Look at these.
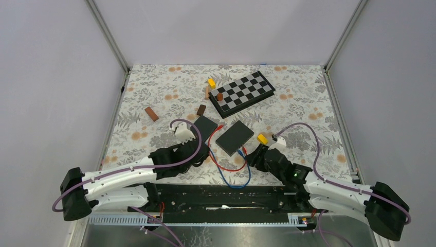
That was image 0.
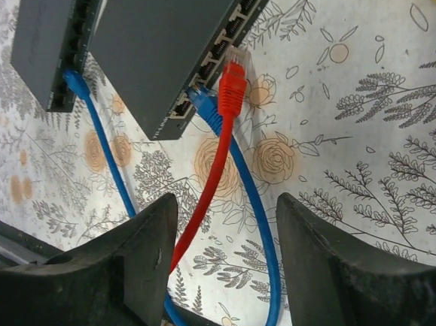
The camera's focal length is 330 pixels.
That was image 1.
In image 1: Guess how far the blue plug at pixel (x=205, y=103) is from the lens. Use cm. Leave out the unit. 18.9
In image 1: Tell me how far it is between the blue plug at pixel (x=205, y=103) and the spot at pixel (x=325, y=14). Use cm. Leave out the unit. 7.8
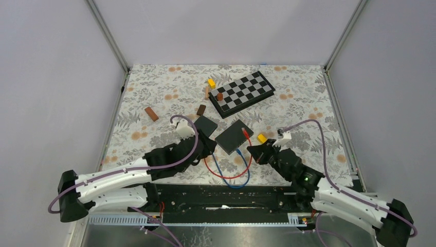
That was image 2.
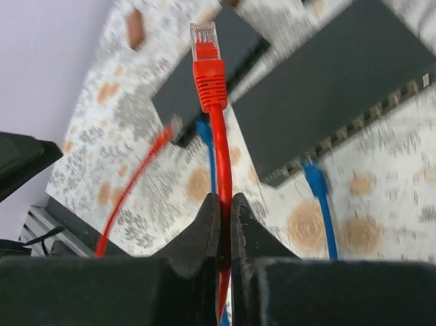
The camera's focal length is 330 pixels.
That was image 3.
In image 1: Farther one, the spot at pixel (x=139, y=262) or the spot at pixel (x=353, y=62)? spot at pixel (x=353, y=62)
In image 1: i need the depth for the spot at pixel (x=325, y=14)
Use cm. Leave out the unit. 15.5
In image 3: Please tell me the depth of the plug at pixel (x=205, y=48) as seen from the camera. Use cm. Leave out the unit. 14.3
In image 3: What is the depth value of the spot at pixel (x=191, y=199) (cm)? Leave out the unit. 37.2
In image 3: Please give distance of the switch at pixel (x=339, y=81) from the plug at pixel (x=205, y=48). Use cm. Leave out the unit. 15.0
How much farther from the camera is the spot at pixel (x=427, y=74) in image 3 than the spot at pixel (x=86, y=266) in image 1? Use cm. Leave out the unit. 14.2
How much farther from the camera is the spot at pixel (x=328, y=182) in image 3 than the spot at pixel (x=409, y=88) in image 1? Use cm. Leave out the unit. 12.7
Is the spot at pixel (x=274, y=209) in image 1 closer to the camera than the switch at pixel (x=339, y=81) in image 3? Yes.
